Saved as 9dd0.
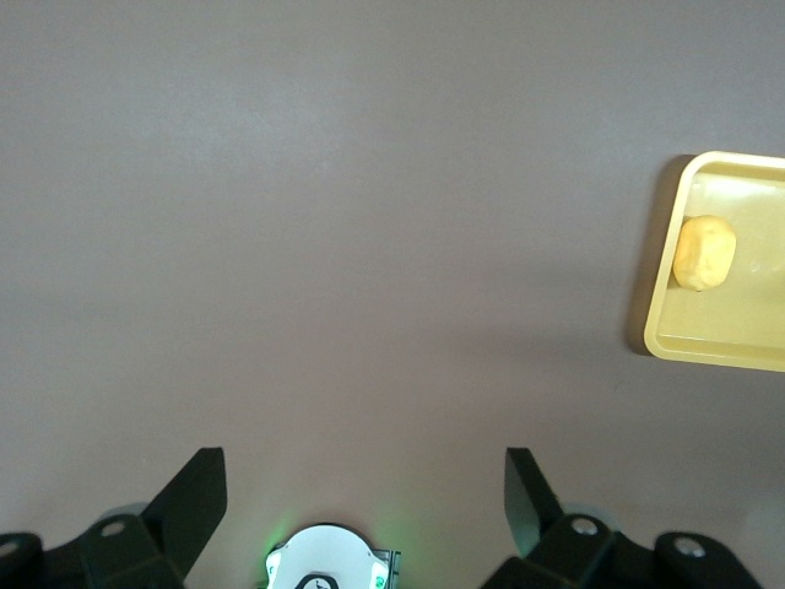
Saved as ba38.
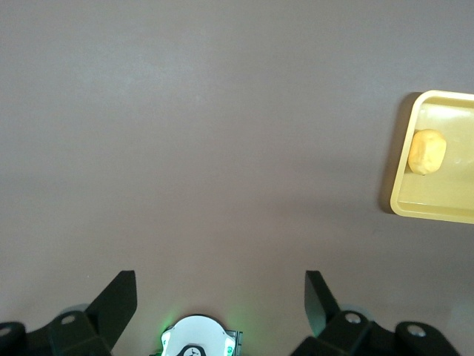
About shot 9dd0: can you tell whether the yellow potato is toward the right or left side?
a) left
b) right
b
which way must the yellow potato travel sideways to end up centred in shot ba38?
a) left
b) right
a
